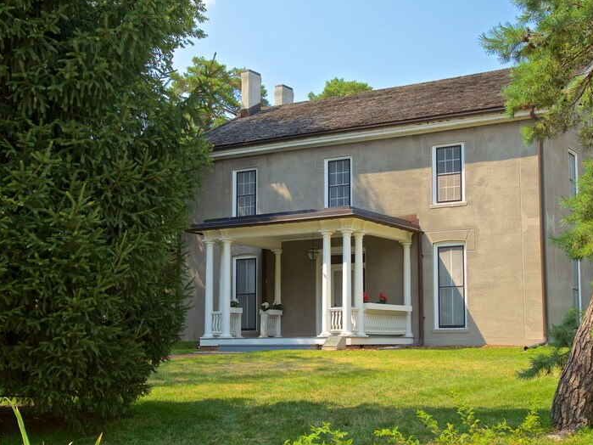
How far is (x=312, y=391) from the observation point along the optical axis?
1147cm

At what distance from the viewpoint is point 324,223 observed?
62.5 ft

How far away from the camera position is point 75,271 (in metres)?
7.55

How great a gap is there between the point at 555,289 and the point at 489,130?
413 cm

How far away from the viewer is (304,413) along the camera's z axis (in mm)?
9659

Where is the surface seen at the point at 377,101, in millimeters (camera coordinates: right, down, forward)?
(2356, -3495, 23075)

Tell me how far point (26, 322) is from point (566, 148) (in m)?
16.4

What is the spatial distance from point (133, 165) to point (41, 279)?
1.61 meters

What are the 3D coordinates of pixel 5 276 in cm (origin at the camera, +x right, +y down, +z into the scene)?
(-268, 50, 744)

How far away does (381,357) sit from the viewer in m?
15.8

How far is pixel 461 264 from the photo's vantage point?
1972 centimetres

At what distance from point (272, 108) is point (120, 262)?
19.2 m

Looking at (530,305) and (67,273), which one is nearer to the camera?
(67,273)

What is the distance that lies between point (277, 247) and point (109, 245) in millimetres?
14226

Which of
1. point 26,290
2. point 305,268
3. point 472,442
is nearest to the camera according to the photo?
point 472,442

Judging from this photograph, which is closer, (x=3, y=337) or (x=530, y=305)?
(x=3, y=337)

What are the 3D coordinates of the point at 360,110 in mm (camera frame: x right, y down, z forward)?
(1820, -3147, 22523)

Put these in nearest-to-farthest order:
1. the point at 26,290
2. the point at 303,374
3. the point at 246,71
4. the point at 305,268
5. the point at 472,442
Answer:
1. the point at 472,442
2. the point at 26,290
3. the point at 303,374
4. the point at 305,268
5. the point at 246,71

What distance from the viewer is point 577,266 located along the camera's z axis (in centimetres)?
2031

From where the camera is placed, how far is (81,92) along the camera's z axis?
796cm

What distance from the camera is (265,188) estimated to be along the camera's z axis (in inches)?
902

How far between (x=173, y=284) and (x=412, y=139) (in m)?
12.7
